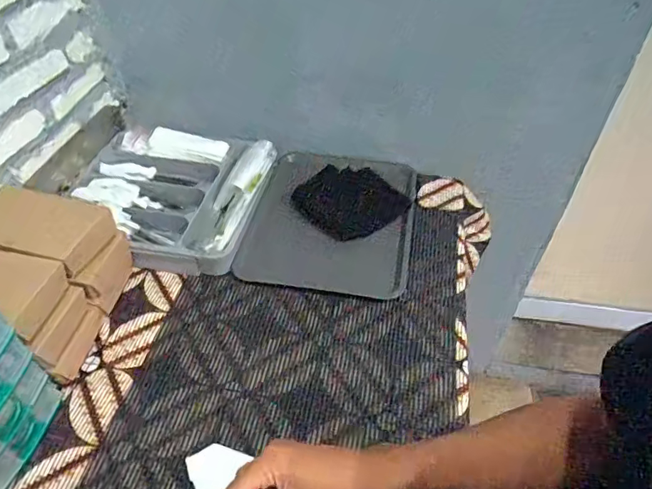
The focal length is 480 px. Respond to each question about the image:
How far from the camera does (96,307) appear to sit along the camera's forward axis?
2.299 ft

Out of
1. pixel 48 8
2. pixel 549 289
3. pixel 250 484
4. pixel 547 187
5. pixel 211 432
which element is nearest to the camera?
pixel 250 484

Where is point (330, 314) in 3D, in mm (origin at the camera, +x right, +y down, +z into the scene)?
(7, 108, 739)

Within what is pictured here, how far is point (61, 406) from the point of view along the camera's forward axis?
0.63 metres

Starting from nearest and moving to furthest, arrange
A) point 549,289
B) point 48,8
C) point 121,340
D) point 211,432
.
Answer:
1. point 211,432
2. point 121,340
3. point 48,8
4. point 549,289

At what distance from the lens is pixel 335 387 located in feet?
2.14

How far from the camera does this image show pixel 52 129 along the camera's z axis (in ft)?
2.92

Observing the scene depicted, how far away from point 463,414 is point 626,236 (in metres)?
1.18

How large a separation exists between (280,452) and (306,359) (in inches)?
11.75

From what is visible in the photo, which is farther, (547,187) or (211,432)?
(547,187)

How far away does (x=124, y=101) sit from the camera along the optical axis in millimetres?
1061

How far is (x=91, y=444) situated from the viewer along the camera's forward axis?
1.964ft

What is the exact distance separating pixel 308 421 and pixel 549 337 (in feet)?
4.67

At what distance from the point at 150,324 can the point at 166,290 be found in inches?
2.78

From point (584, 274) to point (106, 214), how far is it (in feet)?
4.89

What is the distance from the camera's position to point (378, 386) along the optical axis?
2.153 ft

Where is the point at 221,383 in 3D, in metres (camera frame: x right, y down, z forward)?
(-0.144, 0.191, 0.657)

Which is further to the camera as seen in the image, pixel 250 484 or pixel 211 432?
pixel 211 432

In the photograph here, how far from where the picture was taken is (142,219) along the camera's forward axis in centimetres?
85.4

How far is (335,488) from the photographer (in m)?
0.37

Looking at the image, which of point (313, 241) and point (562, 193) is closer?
point (313, 241)

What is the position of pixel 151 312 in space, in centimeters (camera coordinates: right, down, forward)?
(-27.1, 10.5, 74.0)

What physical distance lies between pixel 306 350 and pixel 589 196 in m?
1.07
